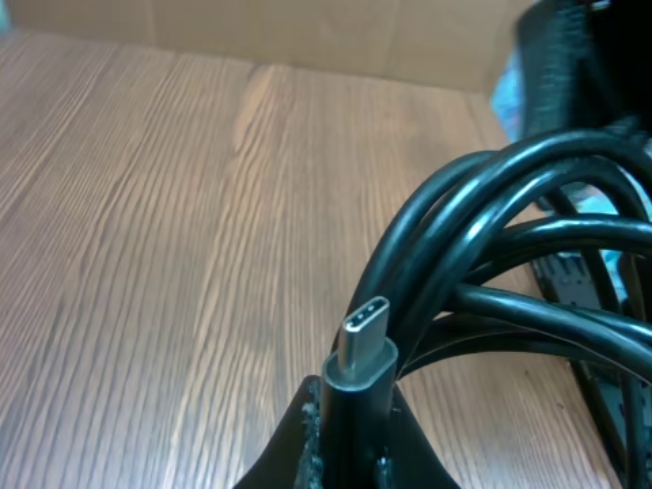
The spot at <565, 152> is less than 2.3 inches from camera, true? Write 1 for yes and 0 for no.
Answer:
0
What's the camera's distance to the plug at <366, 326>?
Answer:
2.8 inches
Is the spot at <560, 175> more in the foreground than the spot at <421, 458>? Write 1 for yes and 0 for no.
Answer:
0
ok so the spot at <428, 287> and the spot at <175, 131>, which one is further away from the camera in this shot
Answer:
the spot at <175, 131>
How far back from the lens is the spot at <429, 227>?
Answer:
3.5 inches
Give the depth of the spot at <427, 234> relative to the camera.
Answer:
3.5 inches
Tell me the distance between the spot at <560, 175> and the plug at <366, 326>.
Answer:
2.3 inches
